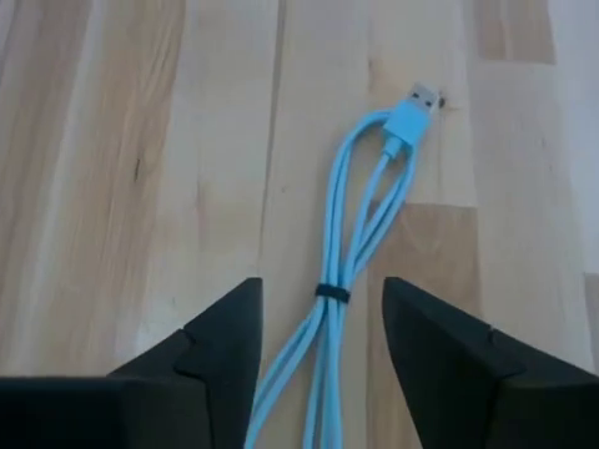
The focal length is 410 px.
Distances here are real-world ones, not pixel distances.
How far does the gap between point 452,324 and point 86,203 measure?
0.485 feet

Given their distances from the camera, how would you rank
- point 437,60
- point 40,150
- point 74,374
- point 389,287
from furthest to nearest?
point 437,60, point 40,150, point 74,374, point 389,287

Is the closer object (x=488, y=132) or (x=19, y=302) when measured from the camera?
(x=19, y=302)

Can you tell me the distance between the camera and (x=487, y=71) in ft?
0.629

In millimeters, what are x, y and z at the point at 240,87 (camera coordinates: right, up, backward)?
(-27, 61, -182)

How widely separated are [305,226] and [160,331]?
0.070 m

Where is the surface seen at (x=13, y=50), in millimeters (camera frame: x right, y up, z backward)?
(-131, 79, -180)

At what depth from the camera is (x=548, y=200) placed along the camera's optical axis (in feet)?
0.579

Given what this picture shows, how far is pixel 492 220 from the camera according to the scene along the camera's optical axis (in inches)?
6.79

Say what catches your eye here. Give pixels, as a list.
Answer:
- light blue USB cable [355, 237]

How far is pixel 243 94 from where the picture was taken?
181 mm

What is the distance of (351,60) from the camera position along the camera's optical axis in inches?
7.43

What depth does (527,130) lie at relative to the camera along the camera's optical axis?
0.185m

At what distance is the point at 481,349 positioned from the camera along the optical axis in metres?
0.067

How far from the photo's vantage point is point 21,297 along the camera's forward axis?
0.153 meters

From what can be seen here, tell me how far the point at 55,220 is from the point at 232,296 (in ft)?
0.363

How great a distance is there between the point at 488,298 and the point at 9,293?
0.189m

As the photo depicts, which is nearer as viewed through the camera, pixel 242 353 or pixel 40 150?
pixel 242 353
